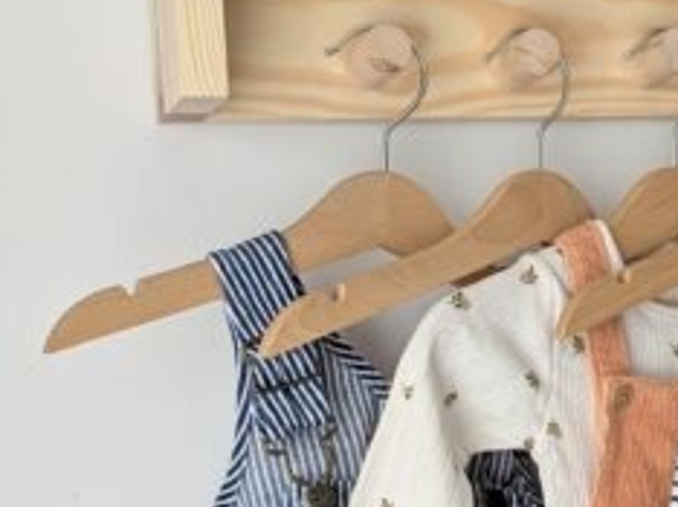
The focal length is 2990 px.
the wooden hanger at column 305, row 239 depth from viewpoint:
147 centimetres.
